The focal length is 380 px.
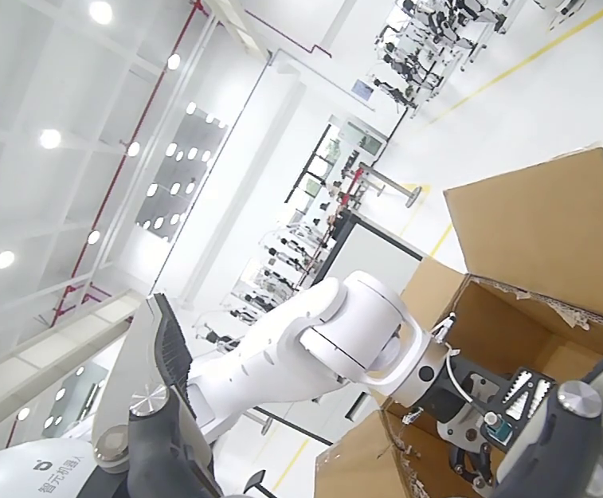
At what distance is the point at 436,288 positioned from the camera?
1.762 feet

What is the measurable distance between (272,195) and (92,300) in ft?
8.97

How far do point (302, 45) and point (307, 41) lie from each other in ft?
0.26

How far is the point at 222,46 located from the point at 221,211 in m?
2.04

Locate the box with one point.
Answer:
[542,226]

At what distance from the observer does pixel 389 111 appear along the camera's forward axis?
15.512 feet

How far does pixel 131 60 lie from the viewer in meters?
3.92

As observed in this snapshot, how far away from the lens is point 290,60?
4.76 m

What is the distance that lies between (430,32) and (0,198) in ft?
15.02

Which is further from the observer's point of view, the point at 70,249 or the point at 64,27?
the point at 70,249

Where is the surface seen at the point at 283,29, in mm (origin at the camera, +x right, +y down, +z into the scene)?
(-186, -2718, 4744)

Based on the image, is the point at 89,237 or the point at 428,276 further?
the point at 89,237

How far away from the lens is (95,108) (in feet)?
12.80

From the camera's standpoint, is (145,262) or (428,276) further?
(145,262)

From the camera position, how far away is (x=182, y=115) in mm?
5013

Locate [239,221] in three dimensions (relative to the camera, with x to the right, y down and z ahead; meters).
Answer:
(-0.731, -0.392, 5.282)

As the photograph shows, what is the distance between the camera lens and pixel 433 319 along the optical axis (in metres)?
0.50

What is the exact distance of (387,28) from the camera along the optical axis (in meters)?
4.37
